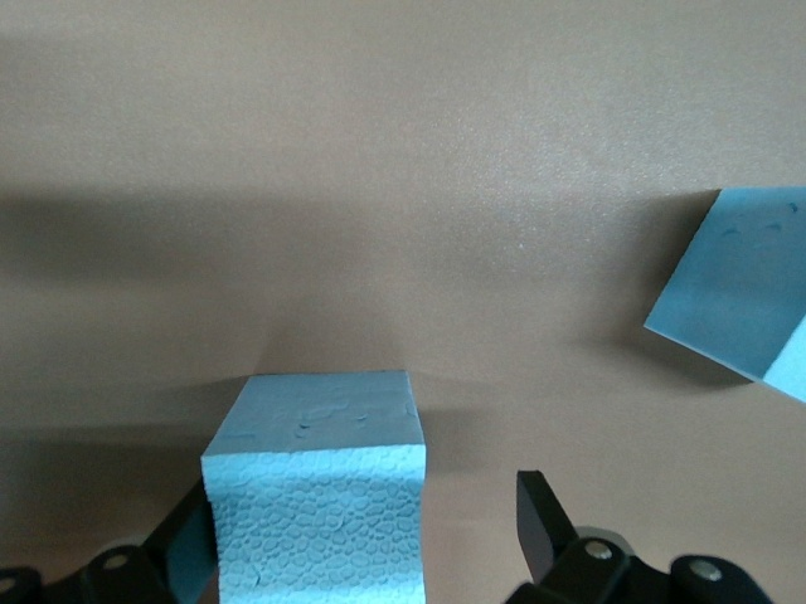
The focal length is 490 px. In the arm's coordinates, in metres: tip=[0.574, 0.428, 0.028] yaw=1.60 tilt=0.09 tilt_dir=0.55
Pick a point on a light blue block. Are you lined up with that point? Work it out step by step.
Light blue block: at (315, 459)
Where the gripper would land: (373, 481)
Offset right in the picture ≈ -0.014 m
Offset up in the picture ≈ 0.025 m
Picture right, in the arm's axes = (cos(yaw), sin(yaw)) = (cos(1.60), sin(1.60)) = (-0.029, 1.000)
Picture up, in the arm's axes = (-sin(yaw), cos(yaw)) = (-1.000, -0.029)
Move = offset right · picture right + offset up · picture up = -0.014 · (-0.029, 1.000) + 0.025 · (-1.000, -0.029) = (-0.025, -0.015) m
Target = tip + move = (0.574, 0.428) + (-0.025, -0.015) = (0.549, 0.413) m
Length of the move = √((-0.025)² + (-0.015)²) = 0.029 m
Lined up (within 0.02 m)? 0.029 ≥ 0.02, so no
